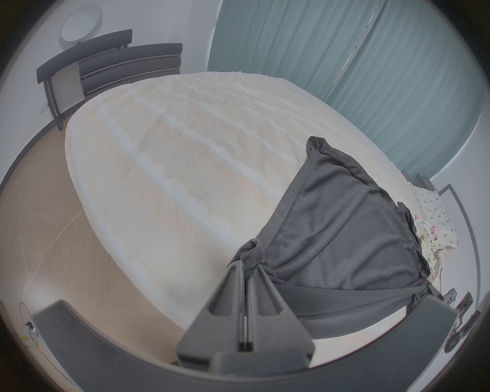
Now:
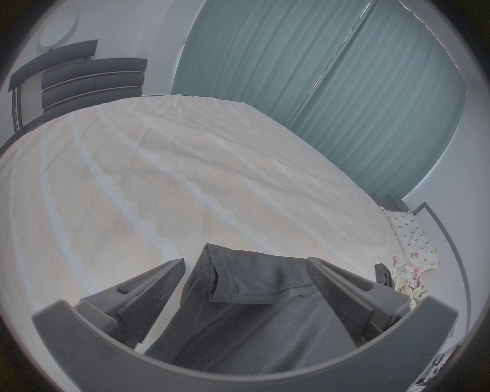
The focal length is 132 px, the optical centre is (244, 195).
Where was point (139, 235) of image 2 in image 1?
[280, 131]
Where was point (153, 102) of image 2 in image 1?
[228, 76]
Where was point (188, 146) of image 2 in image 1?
[275, 103]
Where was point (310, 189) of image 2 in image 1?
[347, 140]
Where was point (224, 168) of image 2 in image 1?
[299, 116]
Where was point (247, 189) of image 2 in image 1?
[314, 128]
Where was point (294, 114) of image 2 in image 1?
[329, 89]
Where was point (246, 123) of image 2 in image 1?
[294, 95]
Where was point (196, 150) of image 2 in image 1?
[280, 106]
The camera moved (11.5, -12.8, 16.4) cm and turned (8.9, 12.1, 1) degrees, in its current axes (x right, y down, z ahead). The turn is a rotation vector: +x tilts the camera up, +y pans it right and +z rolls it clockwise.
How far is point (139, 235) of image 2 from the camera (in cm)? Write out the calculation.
Same point in image 1: (280, 131)
Lens distortion: too large to triangulate
Depth by eye ≈ 10.4 cm
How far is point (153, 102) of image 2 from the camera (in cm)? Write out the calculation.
Same point in image 1: (228, 76)
Lens distortion: too large to triangulate
Depth by eye ≈ 30.7 cm
